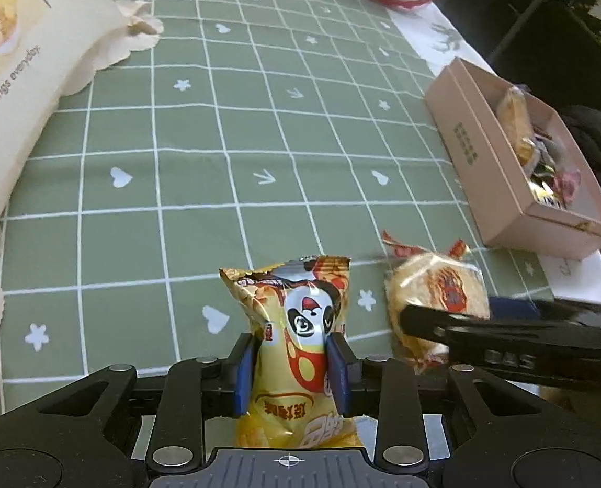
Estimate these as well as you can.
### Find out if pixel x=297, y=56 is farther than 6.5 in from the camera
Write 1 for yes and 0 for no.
1

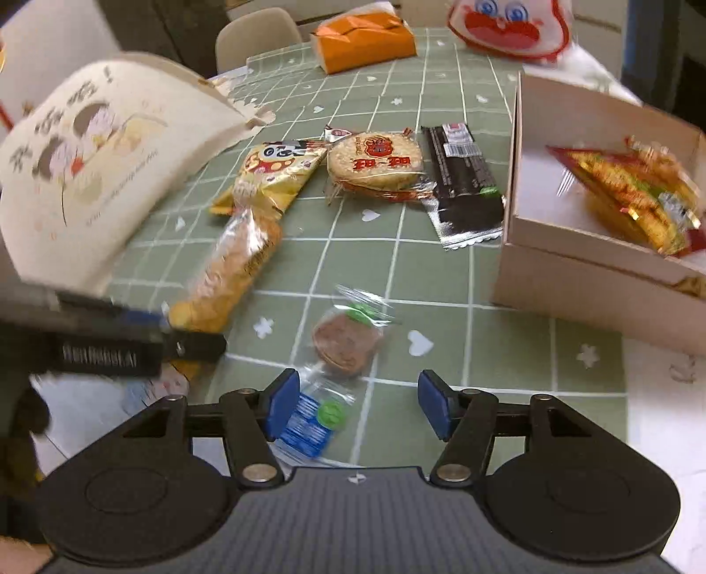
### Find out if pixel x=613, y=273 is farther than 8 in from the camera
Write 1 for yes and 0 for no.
0

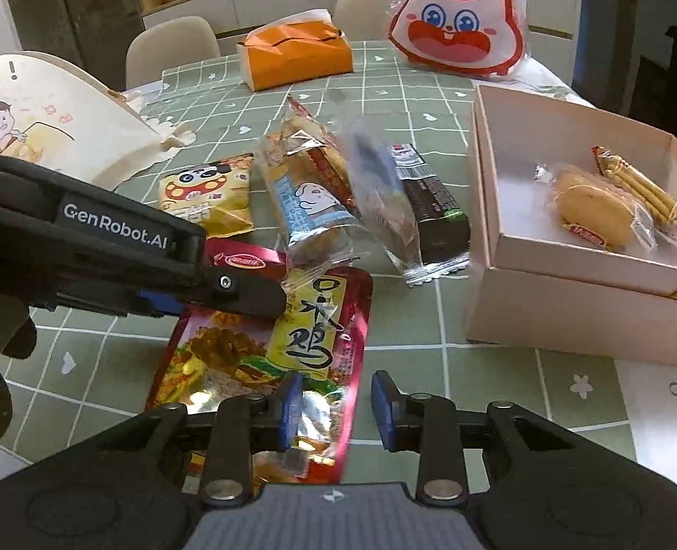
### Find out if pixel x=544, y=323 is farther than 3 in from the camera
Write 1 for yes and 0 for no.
1

